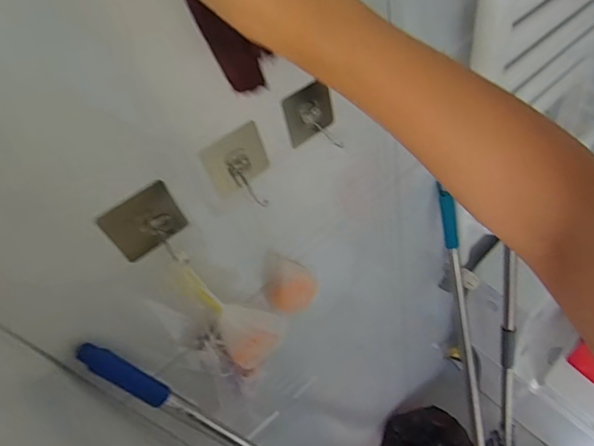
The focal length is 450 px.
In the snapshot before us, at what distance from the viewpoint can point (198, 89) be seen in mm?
426

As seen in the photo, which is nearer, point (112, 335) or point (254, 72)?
point (254, 72)

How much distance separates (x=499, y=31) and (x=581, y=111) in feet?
1.741

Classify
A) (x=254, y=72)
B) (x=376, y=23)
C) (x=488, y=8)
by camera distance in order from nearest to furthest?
(x=376, y=23) < (x=254, y=72) < (x=488, y=8)

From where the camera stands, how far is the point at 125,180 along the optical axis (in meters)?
0.443

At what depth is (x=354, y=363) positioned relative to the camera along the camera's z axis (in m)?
1.543

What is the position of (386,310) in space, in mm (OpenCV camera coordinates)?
(320, 313, 1548)

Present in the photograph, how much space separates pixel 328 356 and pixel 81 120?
128.2 cm

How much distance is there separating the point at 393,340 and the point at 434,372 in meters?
0.193

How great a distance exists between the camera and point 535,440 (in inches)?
55.08

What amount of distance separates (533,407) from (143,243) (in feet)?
4.780

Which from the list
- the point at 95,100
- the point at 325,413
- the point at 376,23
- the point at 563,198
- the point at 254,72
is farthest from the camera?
the point at 325,413

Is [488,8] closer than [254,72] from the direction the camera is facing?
No

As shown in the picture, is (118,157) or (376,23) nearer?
(376,23)

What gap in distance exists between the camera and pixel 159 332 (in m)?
0.518

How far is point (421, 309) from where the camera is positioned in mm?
1509

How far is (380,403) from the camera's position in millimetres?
1513

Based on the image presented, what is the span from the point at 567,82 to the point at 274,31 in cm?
88.8

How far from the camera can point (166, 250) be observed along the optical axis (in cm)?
47.3

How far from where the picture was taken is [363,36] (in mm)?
285

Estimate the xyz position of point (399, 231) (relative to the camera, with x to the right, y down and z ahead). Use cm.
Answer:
(34.5, 2.8, 146.2)

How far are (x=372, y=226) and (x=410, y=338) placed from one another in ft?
1.418

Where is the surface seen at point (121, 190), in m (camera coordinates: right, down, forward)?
(-0.155, -0.029, 0.445)
